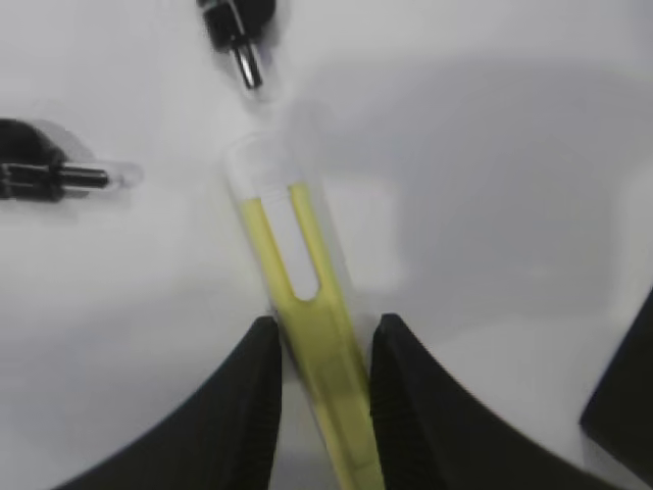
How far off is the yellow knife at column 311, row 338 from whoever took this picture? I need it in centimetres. Estimated at 12 cm.
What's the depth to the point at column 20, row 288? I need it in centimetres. Approximately 11 cm.
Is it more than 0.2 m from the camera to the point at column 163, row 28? no
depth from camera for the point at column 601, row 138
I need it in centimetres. Roughly 13 cm from the viewpoint.
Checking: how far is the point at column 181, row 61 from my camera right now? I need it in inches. 4 in.
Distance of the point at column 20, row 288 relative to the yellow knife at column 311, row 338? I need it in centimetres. 6 cm or so.
